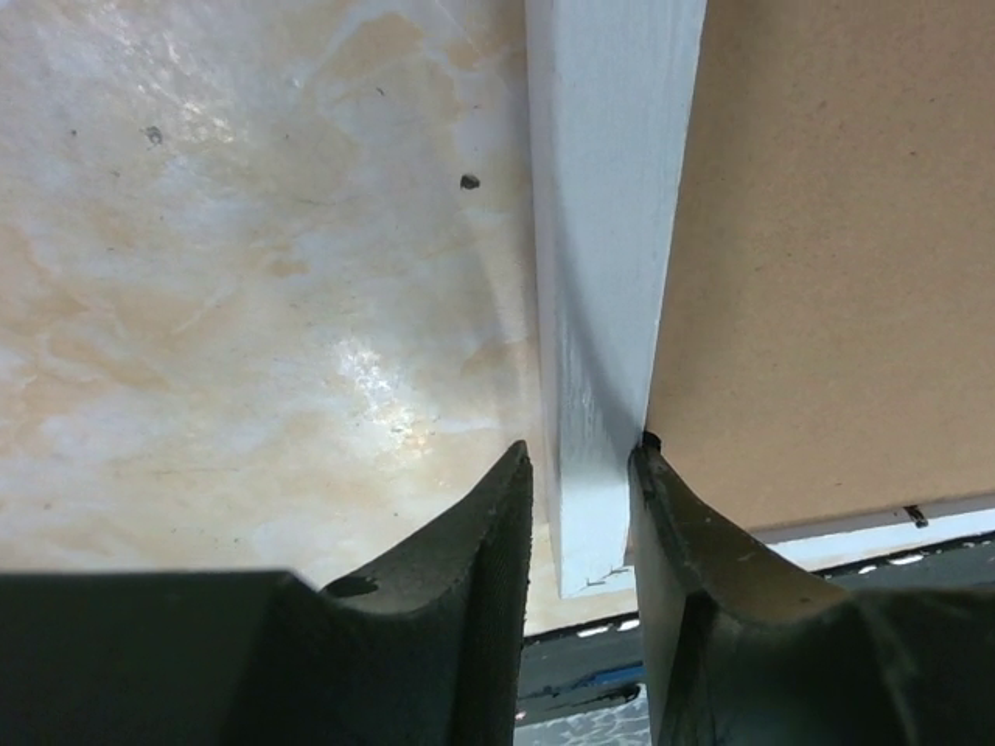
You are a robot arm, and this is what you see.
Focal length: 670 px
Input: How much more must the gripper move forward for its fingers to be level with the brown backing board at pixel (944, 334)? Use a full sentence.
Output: Depth-wise, along the approach, the brown backing board at pixel (944, 334) lies in front of the fingers by 0.024 m.
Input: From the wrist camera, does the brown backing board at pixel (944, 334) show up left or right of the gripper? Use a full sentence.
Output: In the photo, the brown backing board at pixel (944, 334) is found to the right of the gripper.
